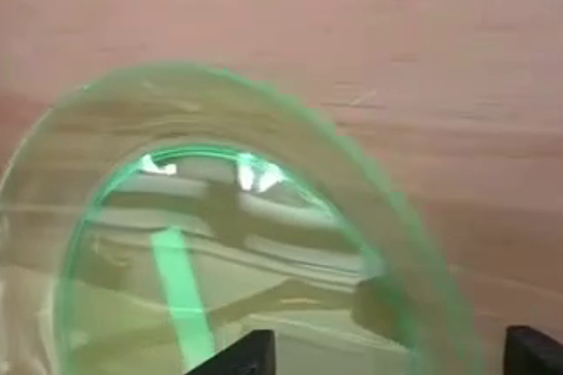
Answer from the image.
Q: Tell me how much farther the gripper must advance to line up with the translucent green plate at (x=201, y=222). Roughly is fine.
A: ~4 cm
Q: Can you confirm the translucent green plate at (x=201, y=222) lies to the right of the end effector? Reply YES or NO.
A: NO
